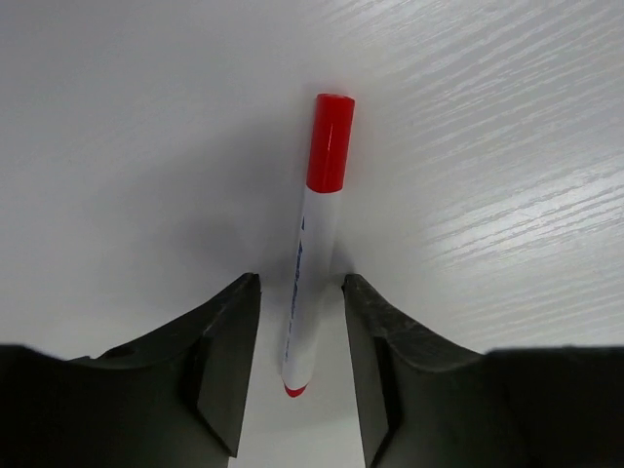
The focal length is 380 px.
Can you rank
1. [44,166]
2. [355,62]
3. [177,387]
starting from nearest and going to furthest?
[177,387]
[355,62]
[44,166]

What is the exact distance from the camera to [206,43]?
11.6cm

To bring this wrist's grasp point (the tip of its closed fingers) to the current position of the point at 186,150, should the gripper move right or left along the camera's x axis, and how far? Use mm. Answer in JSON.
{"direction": "left", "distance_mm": 38}

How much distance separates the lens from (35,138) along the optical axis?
132 mm

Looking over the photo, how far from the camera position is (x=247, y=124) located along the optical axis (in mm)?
125

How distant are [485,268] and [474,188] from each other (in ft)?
0.102

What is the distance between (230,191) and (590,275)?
132mm

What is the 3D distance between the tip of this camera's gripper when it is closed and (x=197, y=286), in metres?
0.041

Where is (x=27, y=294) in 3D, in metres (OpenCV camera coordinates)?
(-0.121, 0.023, 0.160)

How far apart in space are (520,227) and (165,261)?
0.429ft

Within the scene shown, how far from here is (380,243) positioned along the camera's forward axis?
13.8cm

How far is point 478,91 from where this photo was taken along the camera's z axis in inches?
4.54

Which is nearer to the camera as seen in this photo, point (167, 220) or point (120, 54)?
point (120, 54)

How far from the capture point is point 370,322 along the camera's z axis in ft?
0.309

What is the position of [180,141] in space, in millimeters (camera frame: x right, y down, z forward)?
(-45, -33, 129)

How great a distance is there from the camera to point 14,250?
5.95 inches

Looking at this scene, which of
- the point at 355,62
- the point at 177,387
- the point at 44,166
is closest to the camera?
the point at 177,387

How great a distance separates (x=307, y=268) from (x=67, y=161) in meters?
0.094

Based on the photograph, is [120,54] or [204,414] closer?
[204,414]

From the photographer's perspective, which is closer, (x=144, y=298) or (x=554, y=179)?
(x=554, y=179)

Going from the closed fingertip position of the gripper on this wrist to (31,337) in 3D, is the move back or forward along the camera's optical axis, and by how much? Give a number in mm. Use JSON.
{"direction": "forward", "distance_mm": 19}

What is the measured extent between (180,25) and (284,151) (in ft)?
0.159

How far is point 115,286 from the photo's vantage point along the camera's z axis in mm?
154

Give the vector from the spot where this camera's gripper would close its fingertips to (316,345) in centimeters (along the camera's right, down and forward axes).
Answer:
(0.7, 2.8, 0.8)

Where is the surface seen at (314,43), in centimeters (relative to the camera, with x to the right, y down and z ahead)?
(0.0, -5.9, 11.4)

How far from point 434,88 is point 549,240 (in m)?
0.067

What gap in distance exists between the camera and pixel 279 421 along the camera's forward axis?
0.582 ft
